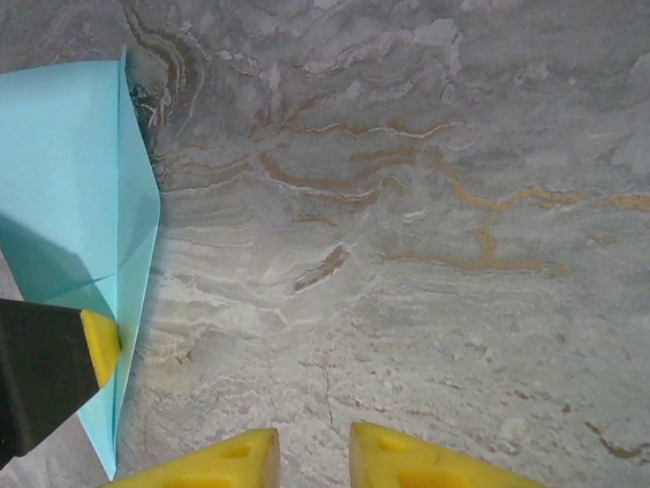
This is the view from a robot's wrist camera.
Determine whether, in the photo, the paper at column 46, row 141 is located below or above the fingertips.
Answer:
Above.
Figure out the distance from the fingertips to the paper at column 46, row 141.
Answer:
23.7cm.
